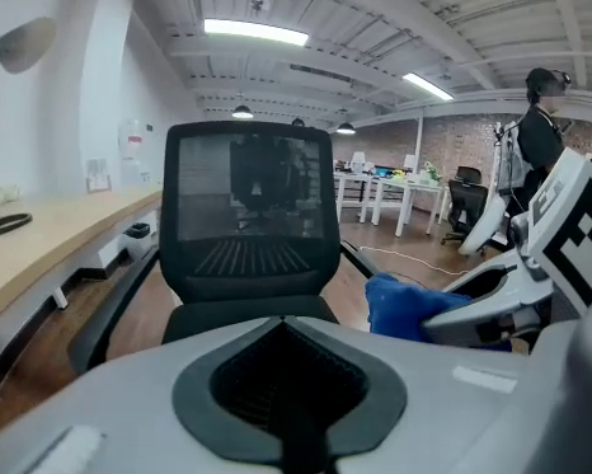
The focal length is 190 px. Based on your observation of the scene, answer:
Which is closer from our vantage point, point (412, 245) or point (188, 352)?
point (188, 352)

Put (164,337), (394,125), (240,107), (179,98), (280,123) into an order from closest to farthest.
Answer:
(164,337), (280,123), (179,98), (240,107), (394,125)

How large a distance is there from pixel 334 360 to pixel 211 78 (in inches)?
212.74

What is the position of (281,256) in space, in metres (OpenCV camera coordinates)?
(-0.041, 0.054, 0.535)

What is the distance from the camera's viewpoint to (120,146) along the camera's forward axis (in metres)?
1.334

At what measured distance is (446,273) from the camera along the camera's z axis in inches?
66.80

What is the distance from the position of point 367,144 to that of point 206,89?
4761mm

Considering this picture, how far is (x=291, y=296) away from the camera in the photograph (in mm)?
623

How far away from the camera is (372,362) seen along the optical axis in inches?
2.52

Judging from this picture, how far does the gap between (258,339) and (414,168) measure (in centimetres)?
319.6

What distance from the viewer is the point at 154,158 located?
91.64 inches

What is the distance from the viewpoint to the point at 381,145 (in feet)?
16.794

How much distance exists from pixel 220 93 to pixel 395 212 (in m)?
5.154

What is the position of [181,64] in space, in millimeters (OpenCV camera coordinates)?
(-2236, -3473, 2582)

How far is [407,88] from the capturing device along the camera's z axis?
3.290 meters

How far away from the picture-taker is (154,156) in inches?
90.96

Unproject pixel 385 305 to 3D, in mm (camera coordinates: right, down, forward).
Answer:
(94, 72, 187)

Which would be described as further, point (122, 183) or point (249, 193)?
point (122, 183)

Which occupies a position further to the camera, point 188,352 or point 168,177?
point 168,177

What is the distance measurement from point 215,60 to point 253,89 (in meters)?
1.200

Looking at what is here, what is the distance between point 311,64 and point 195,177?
3802mm

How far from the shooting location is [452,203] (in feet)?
7.370

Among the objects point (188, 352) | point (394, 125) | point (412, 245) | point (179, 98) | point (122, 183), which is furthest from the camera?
point (394, 125)
